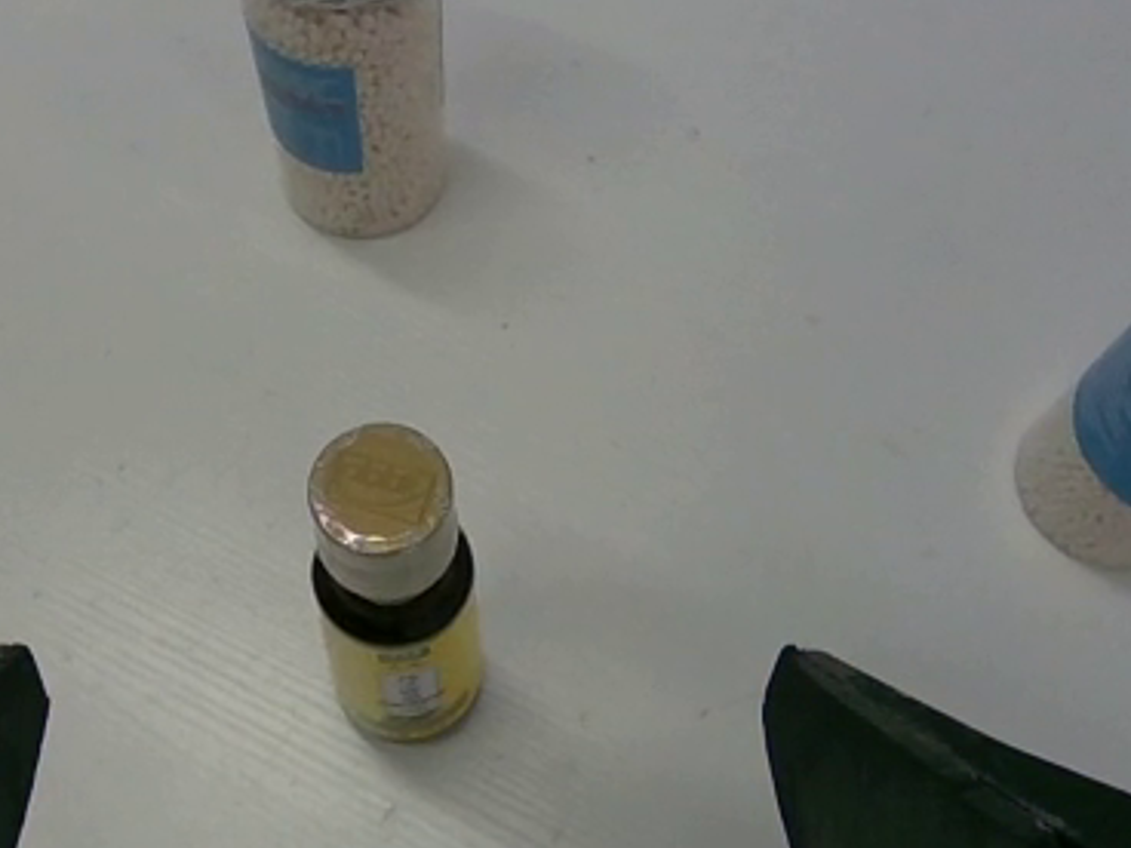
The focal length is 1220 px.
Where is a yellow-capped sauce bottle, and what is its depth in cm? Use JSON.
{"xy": [394, 560], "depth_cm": 23.0}
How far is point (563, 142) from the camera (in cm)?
43.7
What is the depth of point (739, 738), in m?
0.355
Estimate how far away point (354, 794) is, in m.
0.355
